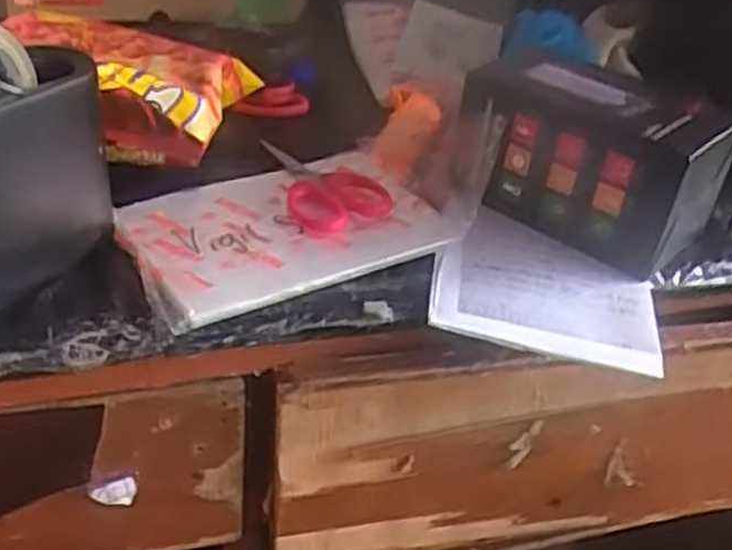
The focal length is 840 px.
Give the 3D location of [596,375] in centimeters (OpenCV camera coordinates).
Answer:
(13.3, 5.8, 49.5)

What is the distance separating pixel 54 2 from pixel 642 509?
627 millimetres

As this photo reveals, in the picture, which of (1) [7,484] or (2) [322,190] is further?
(2) [322,190]

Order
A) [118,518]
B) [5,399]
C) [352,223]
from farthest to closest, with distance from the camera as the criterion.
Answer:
[352,223], [118,518], [5,399]

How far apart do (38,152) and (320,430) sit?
0.679 feet

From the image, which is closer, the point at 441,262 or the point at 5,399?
the point at 5,399

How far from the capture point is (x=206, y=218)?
0.49 metres

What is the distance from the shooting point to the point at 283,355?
44.9 centimetres

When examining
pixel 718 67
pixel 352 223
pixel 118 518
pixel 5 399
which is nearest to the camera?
pixel 5 399

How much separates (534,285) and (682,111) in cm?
13.7

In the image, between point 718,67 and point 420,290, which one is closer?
point 420,290

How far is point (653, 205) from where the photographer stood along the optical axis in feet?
1.59

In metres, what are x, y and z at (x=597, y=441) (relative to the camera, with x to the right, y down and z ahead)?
(0.140, 0.100, 0.517)

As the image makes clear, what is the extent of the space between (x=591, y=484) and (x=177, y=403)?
26.6cm

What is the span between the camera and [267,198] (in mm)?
517

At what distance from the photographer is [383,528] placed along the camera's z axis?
50.3 cm

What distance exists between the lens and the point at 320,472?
474 mm

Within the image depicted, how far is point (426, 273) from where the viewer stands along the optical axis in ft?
1.59

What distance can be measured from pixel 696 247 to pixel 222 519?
34.5 cm

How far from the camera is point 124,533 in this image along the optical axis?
460 mm

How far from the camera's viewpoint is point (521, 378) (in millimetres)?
482

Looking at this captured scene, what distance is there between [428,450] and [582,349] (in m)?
0.10

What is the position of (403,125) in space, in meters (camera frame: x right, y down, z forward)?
(0.026, -0.104, 0.590)
